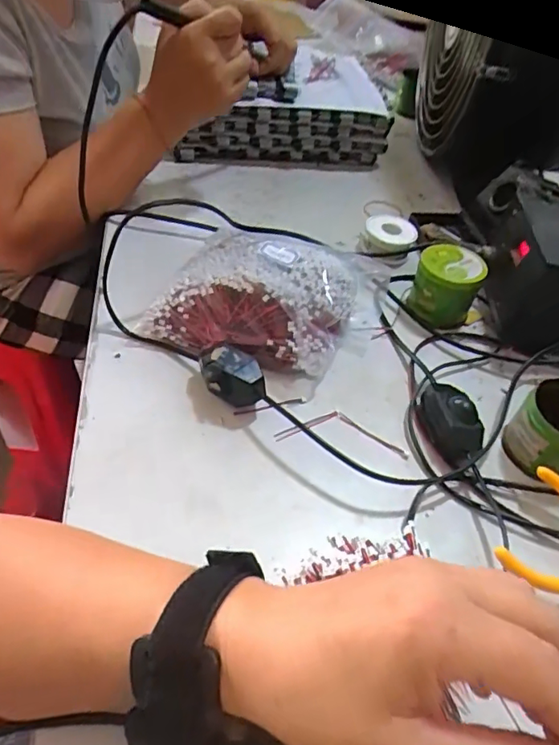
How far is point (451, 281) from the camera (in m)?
0.472
